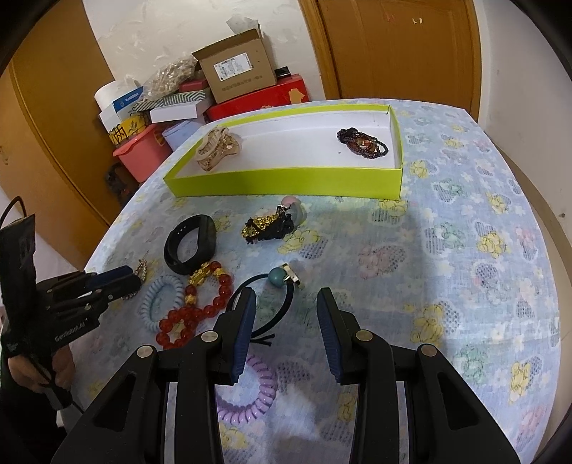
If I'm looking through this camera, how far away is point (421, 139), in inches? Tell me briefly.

The distance from the camera to point (421, 139) is 8.4 inches.

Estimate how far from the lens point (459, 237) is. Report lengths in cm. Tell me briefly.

In this image, the depth of point (459, 237) is roughly 13.0 centimetres.

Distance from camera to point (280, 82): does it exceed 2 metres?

no

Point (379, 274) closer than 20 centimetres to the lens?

yes

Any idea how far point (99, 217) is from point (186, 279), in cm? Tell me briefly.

The direct distance between point (99, 217) and point (186, 279) works out to 82.3 centimetres.

